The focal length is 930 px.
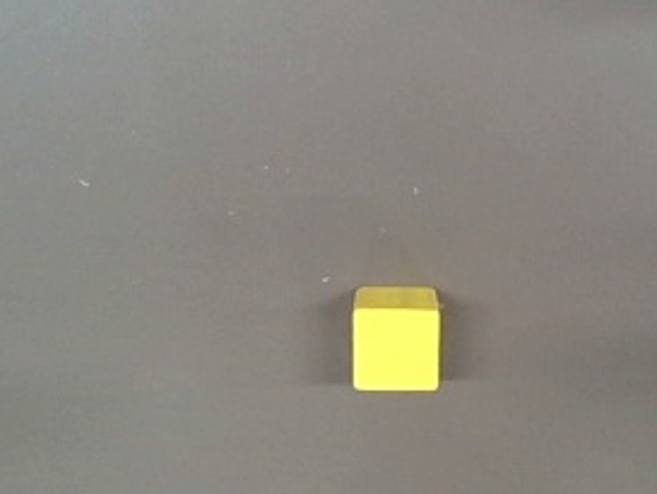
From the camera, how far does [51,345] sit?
0.60 meters

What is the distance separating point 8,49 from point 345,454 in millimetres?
322

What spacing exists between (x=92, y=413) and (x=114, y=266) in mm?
99

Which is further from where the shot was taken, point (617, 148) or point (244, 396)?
point (244, 396)

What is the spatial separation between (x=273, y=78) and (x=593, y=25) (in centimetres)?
19.1

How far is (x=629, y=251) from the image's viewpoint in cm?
56.1

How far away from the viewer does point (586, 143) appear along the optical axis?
0.55 metres

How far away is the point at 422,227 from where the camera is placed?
1.859 feet

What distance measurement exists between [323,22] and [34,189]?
0.663 ft

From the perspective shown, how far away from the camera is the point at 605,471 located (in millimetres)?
596

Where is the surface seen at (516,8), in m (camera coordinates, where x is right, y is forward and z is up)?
(0.110, 0.532, 0.139)

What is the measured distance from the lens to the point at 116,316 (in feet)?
1.95

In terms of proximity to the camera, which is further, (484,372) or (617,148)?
(484,372)

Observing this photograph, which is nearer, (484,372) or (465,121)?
(465,121)

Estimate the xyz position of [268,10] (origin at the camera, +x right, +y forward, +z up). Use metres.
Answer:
(-0.034, 0.543, 0.138)

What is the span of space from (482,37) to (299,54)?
0.354 ft

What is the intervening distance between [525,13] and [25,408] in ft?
1.30

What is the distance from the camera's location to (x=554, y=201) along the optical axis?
21.92 inches

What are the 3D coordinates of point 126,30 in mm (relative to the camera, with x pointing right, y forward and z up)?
(-118, 552, 127)

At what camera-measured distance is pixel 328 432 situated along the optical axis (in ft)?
1.98

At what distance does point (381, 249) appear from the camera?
0.57 m
